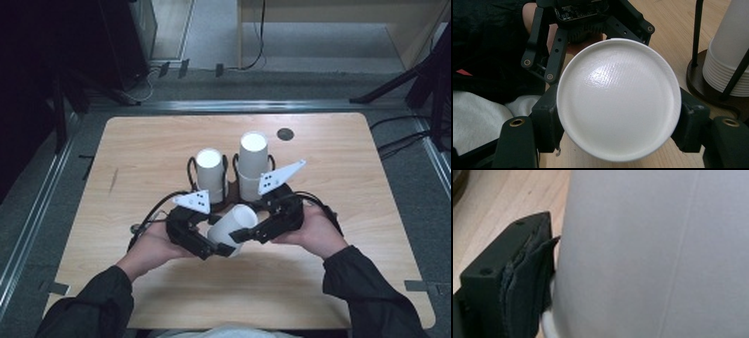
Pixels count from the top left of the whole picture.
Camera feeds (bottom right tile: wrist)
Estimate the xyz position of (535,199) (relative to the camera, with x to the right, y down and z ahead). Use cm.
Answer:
(-4.1, -3.5, 21.3)

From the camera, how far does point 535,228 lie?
8.4 cm

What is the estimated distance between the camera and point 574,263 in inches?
2.89

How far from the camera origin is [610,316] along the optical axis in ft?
0.228

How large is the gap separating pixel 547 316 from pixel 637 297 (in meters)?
0.031

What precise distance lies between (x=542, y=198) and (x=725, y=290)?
0.171 m

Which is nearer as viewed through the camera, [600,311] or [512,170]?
[600,311]

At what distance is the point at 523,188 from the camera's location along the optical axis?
0.704 ft

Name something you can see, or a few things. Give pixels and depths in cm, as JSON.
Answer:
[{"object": "cup", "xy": [707, 199], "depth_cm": 5.6}]

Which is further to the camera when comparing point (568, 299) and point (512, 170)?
point (512, 170)

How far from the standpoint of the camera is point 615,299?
68 millimetres

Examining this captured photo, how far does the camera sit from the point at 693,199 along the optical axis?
5.7 centimetres

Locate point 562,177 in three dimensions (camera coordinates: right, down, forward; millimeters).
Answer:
(-26, -53, 225)

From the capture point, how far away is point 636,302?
0.066 meters

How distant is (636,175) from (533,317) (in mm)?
45

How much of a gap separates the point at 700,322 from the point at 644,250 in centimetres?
1.8

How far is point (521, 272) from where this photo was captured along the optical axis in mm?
75
